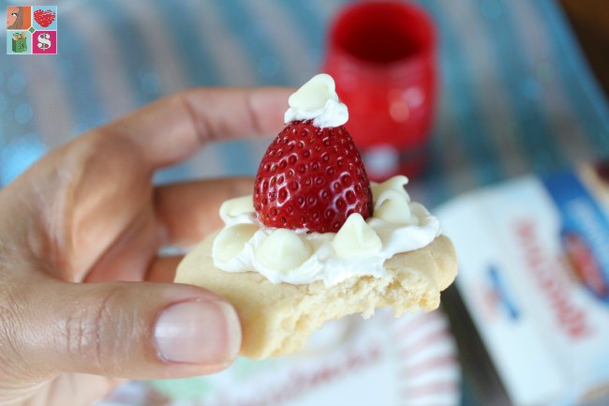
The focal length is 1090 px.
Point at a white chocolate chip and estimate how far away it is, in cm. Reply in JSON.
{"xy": [318, 103], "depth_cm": 25.6}
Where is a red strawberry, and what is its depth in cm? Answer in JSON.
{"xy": [311, 179], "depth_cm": 24.9}
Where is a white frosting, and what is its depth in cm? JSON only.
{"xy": [328, 248], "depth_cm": 25.1}
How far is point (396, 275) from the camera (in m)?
0.256
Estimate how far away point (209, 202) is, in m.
0.361
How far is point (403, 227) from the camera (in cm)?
25.9
